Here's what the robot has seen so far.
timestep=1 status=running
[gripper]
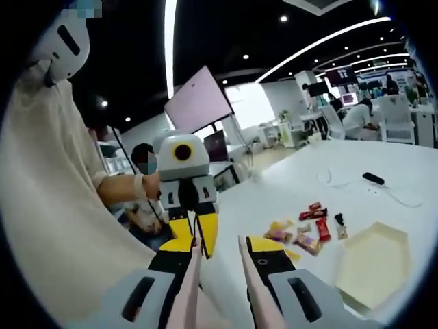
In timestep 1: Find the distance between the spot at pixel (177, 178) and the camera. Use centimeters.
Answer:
The spot at pixel (177, 178) lies at roughly 21.0cm from the camera.
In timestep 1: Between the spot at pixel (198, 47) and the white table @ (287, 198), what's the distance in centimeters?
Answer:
The distance of the spot at pixel (198, 47) from the white table @ (287, 198) is about 320.3cm.
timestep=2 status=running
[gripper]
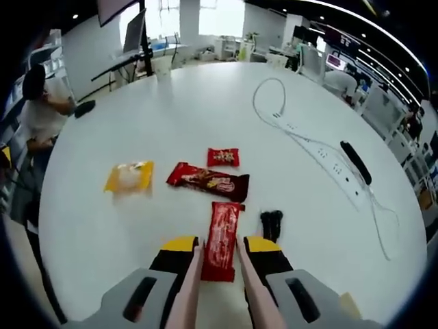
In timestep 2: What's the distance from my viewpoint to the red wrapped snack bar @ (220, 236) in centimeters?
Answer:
The z-distance from the camera to the red wrapped snack bar @ (220, 236) is 13.0cm.
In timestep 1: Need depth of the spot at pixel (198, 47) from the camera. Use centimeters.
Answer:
Measured from the camera, the spot at pixel (198, 47) is 216.8cm away.
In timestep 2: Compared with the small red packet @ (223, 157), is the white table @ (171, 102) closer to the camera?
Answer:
No
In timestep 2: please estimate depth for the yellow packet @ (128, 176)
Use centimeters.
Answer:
Looking through the camera, the yellow packet @ (128, 176) is about 15.9cm away.
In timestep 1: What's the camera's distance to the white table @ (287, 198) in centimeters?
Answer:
The z-distance from the camera to the white table @ (287, 198) is 53.5cm.
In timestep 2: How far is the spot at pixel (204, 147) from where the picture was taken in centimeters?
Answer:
The spot at pixel (204, 147) lies at roughly 21.5cm from the camera.
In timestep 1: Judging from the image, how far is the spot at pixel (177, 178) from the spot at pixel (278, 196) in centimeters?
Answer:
The estimated distance from the spot at pixel (278, 196) to the spot at pixel (177, 178) is 49.4cm.
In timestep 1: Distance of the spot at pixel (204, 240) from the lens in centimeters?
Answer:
The spot at pixel (204, 240) has a depth from the camera of 12.9cm.
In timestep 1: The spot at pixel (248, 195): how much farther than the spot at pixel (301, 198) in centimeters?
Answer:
The spot at pixel (248, 195) is farther from the camera than the spot at pixel (301, 198) by 21.8cm.
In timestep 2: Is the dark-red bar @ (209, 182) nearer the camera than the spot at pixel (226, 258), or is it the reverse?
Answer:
Looking at the dark-red bar @ (209, 182) and the spot at pixel (226, 258), the camera sits closer to the spot at pixel (226, 258).
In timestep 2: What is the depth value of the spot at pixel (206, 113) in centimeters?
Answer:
The scene depth at the spot at pixel (206, 113) is 27.0cm.
